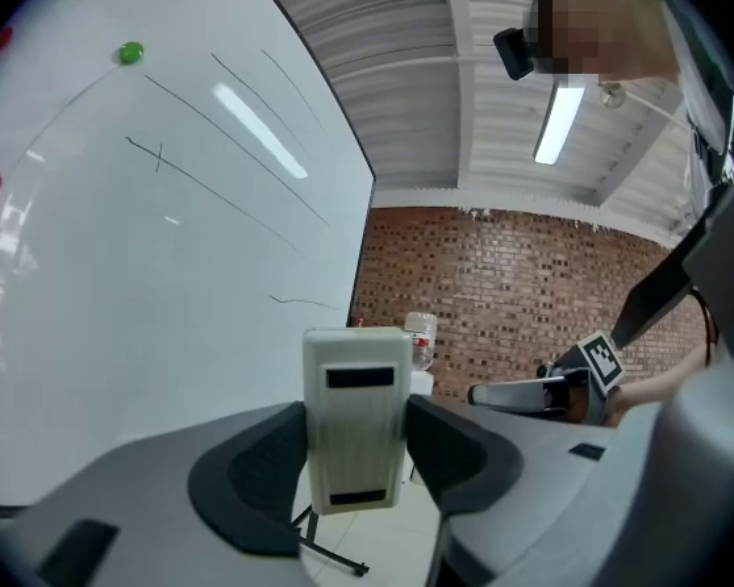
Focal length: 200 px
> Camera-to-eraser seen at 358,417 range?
8.6 cm
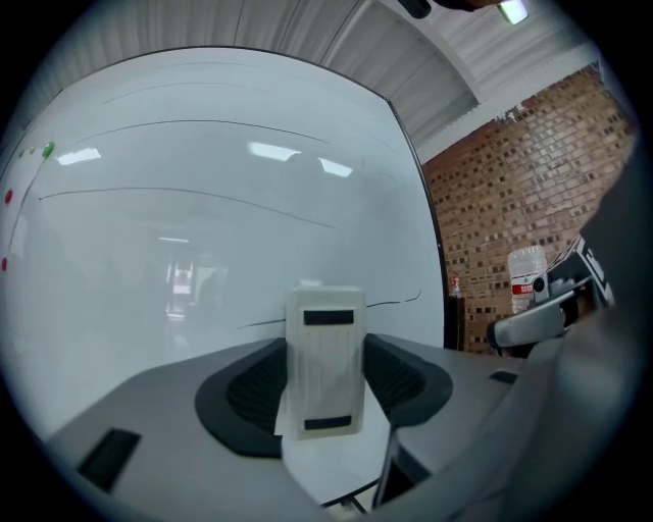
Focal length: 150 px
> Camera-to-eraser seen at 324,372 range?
8.2 cm
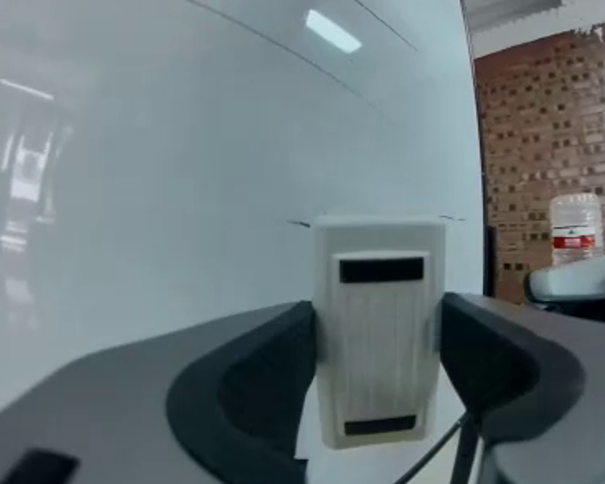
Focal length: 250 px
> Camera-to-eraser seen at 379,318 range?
9.4 cm
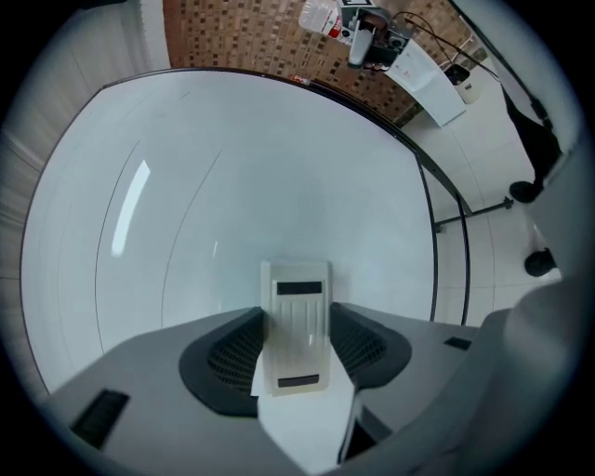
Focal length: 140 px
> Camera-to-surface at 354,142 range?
20.4 cm
